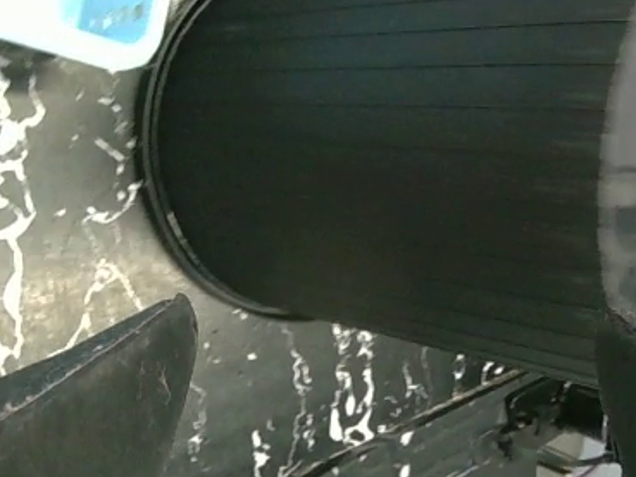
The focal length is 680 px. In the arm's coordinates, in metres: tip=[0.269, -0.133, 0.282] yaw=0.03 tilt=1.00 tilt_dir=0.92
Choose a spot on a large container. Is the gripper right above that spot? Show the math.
Large container: pixel (455, 147)
Spot straight below the gripper: (27, 208)
Error right in the picture ≈ 0.075 m
Error up in the picture ≈ 0.034 m
Picture right, in the arm's axes = (cos(yaw), sin(yaw)) = (cos(0.03), sin(0.03)) = (1.000, 0.030)
Picture up, in the arm's axes = (-sin(yaw), cos(yaw)) = (-0.030, 1.000)
Move = error right * picture right + error up * picture up = 0.075 * (1.000, 0.030) + 0.034 * (-0.030, 1.000) = (0.074, 0.036) m
Target = tip + move = (0.269, -0.133) + (0.074, 0.036) = (0.343, -0.097) m
Distance to move = sqrt(0.074^2 + 0.036^2) = 0.082 m
Lined up (within 0.02 m)? 0.082 >= 0.02, so no
